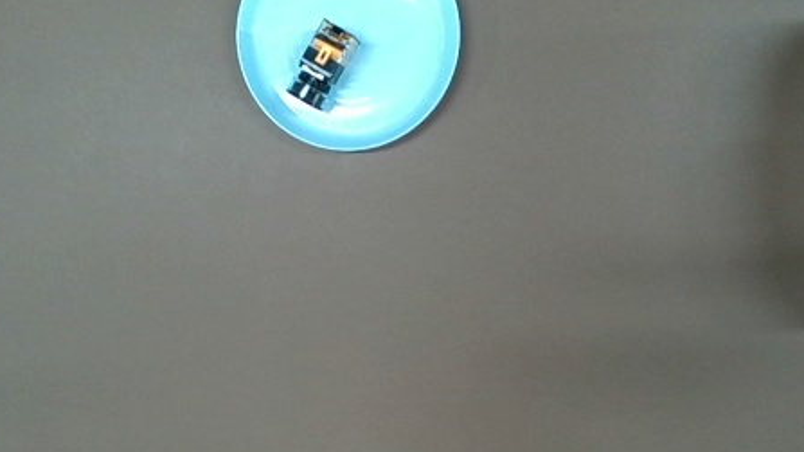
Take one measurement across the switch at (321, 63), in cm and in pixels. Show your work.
Actual span ~ 6.6 cm
Edge pixels: (300, 100), (342, 29)
Span in the image = sqrt((342 - 300)**2 + (100 - 29)**2) = 82 px
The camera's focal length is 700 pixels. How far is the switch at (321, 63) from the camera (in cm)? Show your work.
Depth = focal length * actual span / span in the image = 700 * 6.6 / 82 = 56.3 cm
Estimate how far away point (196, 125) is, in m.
0.60
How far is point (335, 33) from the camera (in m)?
0.56
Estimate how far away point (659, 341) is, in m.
0.60
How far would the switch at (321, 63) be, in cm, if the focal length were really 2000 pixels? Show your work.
Depth = focal length * actual span / span in the image = 2000 * 6.6 / 82 = 161.0 cm
